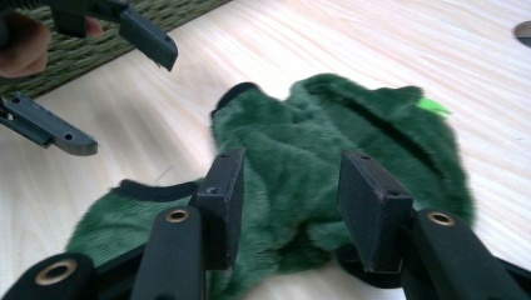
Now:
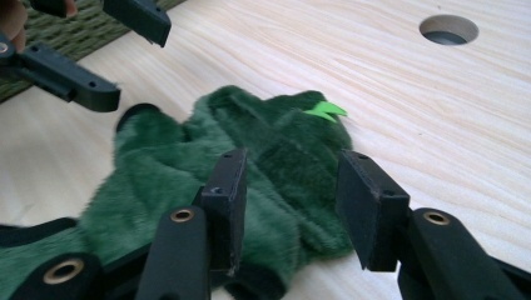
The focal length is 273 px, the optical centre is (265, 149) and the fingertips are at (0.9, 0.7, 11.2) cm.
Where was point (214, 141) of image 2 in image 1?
[322, 126]
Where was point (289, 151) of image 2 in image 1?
[386, 143]
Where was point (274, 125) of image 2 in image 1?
[391, 116]
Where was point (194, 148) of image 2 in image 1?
[307, 130]
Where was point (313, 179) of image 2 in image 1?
[414, 172]
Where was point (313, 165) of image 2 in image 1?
[412, 159]
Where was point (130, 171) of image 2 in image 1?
[245, 146]
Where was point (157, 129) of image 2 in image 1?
[266, 108]
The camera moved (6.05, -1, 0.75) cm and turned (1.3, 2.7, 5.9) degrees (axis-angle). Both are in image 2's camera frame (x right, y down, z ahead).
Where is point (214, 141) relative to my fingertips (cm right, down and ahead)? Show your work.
Match in image 1: (322, 126)
Lens distortion: small
Without the rotation = (322, 126) rotated by (-1.3, -2.7, -5.9) degrees = (306, 127)
Disparity in x = 306 − 214 = 92 px
Pixels from centre = 306 − 265 = 41 px
Depth = (focal length × move right − pixels from centre × move ahead) ÷ disparity = (273 × 6.05 − 41 × 0.75) ÷ 92 = (1651.65 − 30.75) ÷ 92 = 1620.9 ÷ 92 = 17.6 cm
Right of the camera = (x − centre x) × depth ÷ focal length = (214 − 265) × 17.6 ÷ 273 = -3.3 cm
Down from the camera = (y − centre y) × depth ÷ focal length = (141 − 149) × 17.6 ÷ 273 = -0.5 cm
Offset = (right, down, depth) − fingertips = (-3.3, -0.5, 17.6) − (0.9, 0.7, 11.2) = (-4.2, -1.2, 6.4) cm
Between the fingers? no
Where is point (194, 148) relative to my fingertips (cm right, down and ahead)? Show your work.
Match in image 1: (307, 130)
Lens distortion: small
Without the rotation = (307, 130) rotated by (-1.3, -2.7, -5.9) degrees = (292, 133)
Disparity in x = 292 − 194 = 98 px
Pixels from centre = 292 − 265 = 27 px
Depth = (focal length × move right − pixels from centre × move ahead) ÷ disparity = (273 × 6.05 − 27 × 0.75) ÷ 98 = (1651.65 − 20.25) ÷ 98 = 1631.4 ÷ 98 = 16.6 cm
Right of the camera = (x − centre x) × depth ÷ focal length = (194 − 265) × 16.6 ÷ 273 = -4.3 cm
Down from the camera = (y − centre y) × depth ÷ focal length = (148 − 149) × 16.6 ÷ 273 = -0.1 cm
Offset = (right, down, depth) − fingertips = (-4.3, -0.1, 16.6) − (0.9, 0.7, 11.2) = (-5.2, -0.8, 5.4) cm
Between the fingers? no
